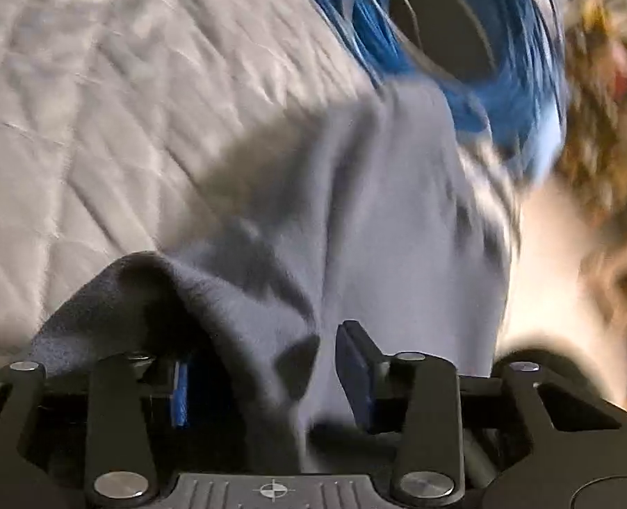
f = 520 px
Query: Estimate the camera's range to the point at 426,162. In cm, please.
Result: 33.3
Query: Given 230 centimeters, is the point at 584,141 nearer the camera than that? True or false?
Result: false
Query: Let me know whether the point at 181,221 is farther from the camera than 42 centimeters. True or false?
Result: false
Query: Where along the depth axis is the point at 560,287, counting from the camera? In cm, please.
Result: 233.0
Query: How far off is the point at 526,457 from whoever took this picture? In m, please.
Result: 0.067
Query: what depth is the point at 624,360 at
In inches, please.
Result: 96.9
